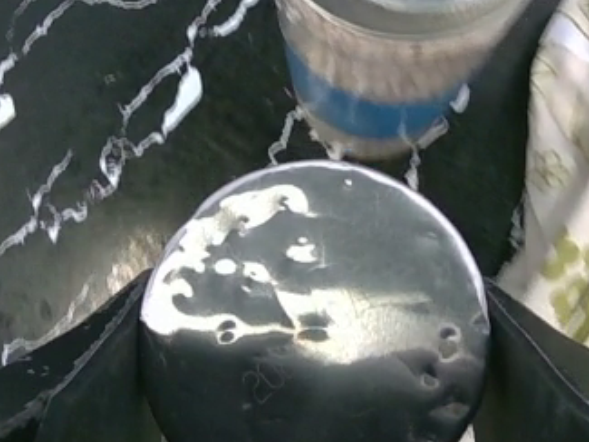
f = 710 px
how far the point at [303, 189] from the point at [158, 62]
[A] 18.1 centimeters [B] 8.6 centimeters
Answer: [A] 18.1 centimeters
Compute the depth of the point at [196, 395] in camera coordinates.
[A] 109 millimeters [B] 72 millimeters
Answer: [A] 109 millimeters
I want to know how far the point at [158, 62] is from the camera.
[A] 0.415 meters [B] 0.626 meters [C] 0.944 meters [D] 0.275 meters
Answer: [D] 0.275 meters
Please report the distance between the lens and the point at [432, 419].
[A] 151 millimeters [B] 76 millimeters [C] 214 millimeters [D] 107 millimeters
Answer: [D] 107 millimeters
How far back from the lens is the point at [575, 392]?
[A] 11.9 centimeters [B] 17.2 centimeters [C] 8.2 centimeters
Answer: [C] 8.2 centimeters
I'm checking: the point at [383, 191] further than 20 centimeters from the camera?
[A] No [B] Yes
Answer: [A] No
